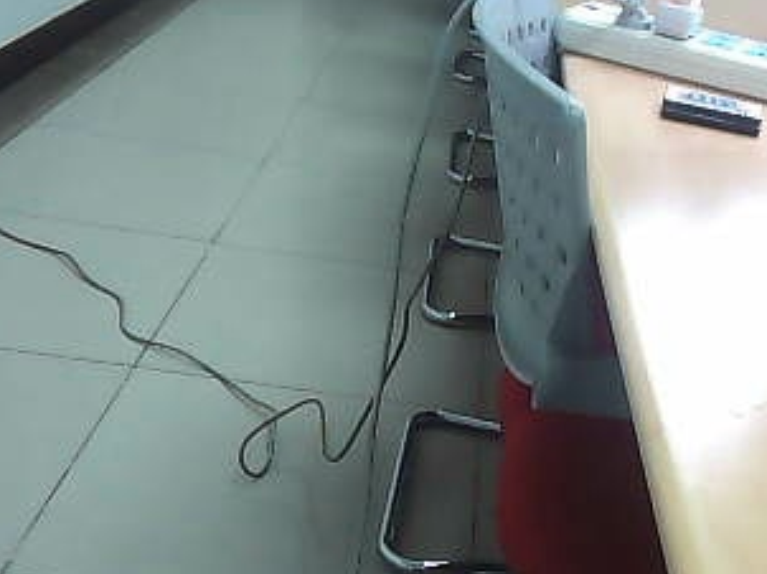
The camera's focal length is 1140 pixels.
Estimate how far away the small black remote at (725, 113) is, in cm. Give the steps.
Actual size ≈ 8.1 cm
Opposite edges: (664, 100), (761, 121)
Size in pixels = √((761 - 664)² + (121 - 100)²) = 99 px
Depth = focal length · actual size / size in pixels = 1140 · 8.1 / 99 = 93.3 cm
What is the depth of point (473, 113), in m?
3.389
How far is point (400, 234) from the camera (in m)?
2.560
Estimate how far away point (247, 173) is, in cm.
283.4
